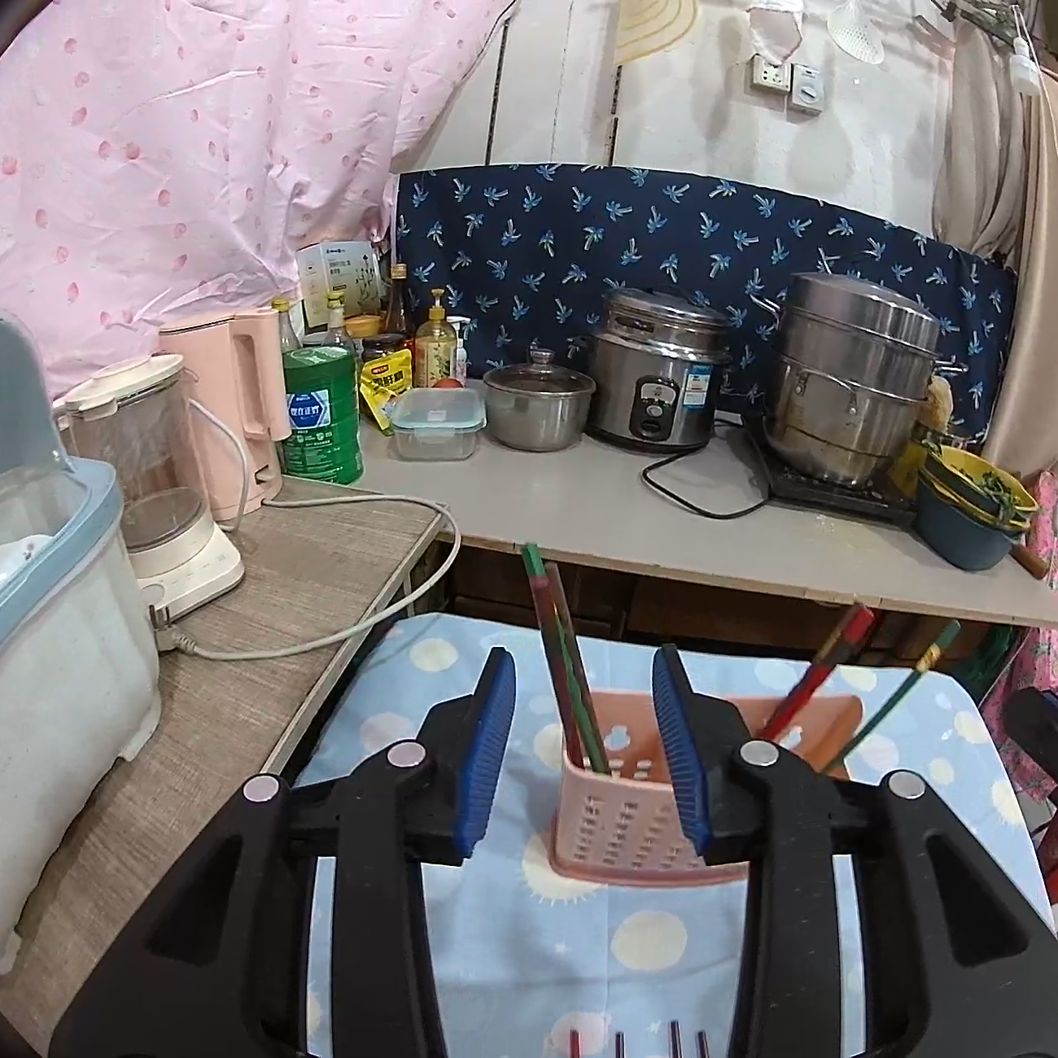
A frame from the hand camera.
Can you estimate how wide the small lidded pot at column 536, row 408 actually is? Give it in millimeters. approximately 171 mm
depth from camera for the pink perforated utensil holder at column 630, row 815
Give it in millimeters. approximately 238 mm
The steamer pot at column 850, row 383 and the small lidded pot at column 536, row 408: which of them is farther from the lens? the small lidded pot
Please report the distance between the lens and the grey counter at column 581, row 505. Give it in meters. approximately 0.675 m
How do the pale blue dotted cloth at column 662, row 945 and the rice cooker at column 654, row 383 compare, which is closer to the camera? the pale blue dotted cloth
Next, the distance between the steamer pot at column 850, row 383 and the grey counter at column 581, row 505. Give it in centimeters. approximately 43.4 cm
